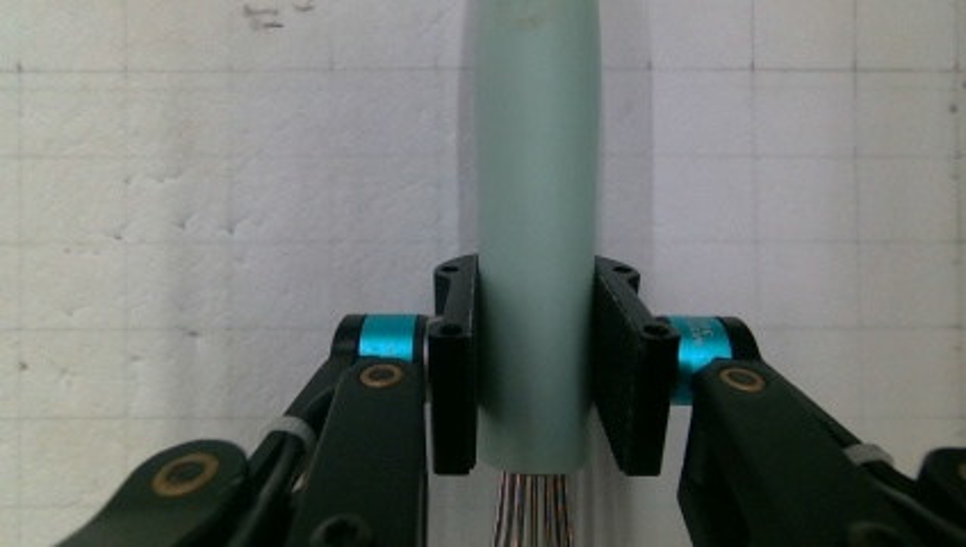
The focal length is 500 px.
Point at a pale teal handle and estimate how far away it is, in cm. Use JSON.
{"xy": [538, 35], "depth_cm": 8.1}
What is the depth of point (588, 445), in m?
0.090
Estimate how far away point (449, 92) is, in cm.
11.2
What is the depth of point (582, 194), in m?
0.086
